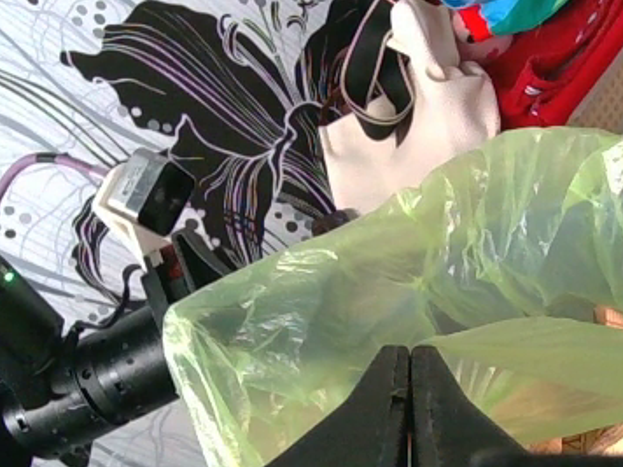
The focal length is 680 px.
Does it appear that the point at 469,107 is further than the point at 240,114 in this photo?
No

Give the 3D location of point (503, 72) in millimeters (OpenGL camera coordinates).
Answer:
(199, 167, -696)

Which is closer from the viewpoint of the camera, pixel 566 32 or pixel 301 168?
pixel 566 32

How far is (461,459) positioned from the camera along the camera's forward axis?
0.266 feet

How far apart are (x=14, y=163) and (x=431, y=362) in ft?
2.395

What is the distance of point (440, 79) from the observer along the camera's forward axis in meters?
0.654

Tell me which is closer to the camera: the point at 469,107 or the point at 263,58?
the point at 469,107

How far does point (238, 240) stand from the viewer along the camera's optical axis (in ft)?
2.911

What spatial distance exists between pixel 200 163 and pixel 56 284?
213 mm

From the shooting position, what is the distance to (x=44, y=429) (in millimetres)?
401

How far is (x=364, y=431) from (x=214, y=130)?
79.1 cm

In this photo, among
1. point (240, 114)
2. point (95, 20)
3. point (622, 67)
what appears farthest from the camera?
point (240, 114)

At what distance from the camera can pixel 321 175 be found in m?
0.925

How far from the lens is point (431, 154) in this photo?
2.414 ft

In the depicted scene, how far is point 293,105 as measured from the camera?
2.952ft

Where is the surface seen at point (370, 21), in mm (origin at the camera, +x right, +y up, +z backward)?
(66, 233, -762)

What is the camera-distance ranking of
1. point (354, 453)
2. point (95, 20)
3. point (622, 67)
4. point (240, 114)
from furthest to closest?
point (240, 114), point (95, 20), point (622, 67), point (354, 453)

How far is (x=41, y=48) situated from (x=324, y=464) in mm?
773

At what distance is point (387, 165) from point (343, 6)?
0.241 m

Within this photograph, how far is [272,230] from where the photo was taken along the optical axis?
0.905 metres

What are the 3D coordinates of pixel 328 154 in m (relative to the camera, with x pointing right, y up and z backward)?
(0.023, 0.099, -0.875)

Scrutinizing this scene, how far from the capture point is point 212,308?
279mm

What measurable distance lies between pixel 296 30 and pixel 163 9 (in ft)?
0.543
